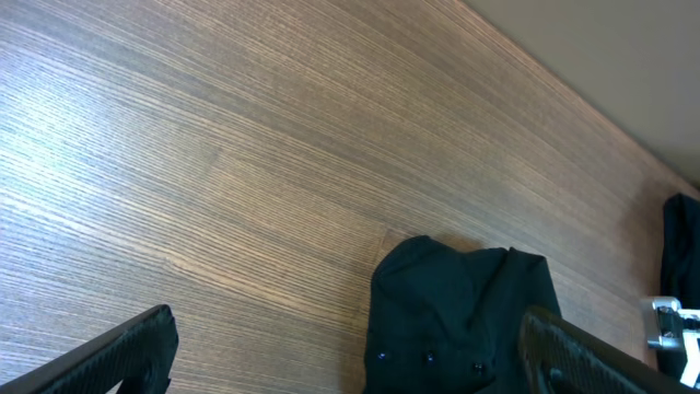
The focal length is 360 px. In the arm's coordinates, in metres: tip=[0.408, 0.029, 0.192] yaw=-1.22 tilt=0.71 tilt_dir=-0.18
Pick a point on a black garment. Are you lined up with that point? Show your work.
Black garment: pixel (453, 297)
Spot straight below the gripper: (245, 271)
Offset right in the picture ≈ 0.166 m
Offset up in the picture ≈ -0.021 m
Picture right, in the arm's axes = (cos(yaw), sin(yaw)) = (cos(-1.22), sin(-1.22)) = (0.344, -0.939)
Picture up, in the arm's axes = (-sin(yaw), cos(yaw)) = (0.939, 0.344)
Move = offset right · picture right + offset up · picture up = 0.166 · (0.344, -0.939) + (-0.021) · (0.939, 0.344) = (0.037, -0.163) m
Target = tip + move = (0.408, 0.029) + (0.037, -0.163) = (0.445, -0.134) m
Distance to move = √(0.037² + (-0.163)²) = 0.167 m
Lined up (within 0.02 m)? 0.167 ≥ 0.02, so no
